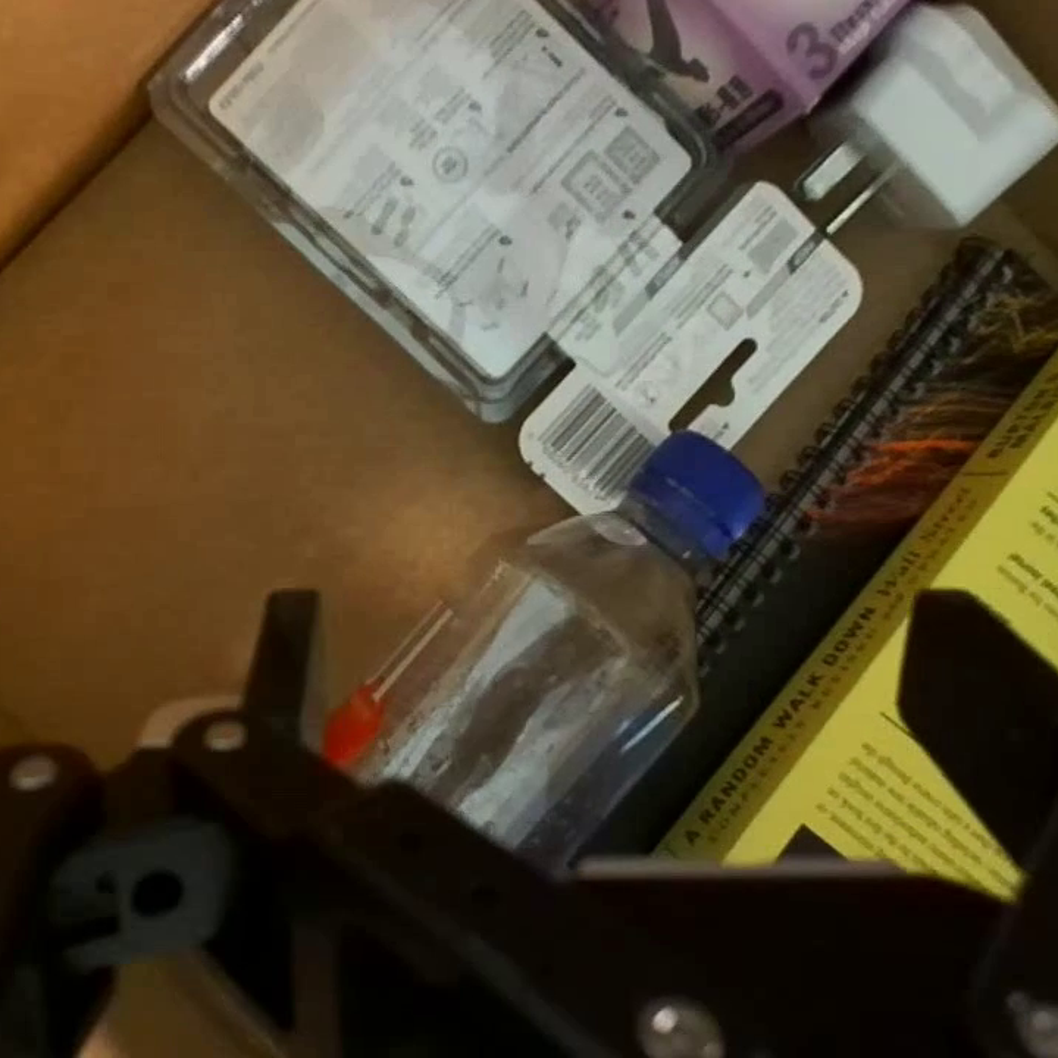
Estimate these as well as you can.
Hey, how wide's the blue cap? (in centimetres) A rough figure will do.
3
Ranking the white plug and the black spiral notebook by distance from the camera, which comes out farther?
black spiral notebook
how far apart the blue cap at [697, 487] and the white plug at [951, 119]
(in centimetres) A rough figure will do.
11
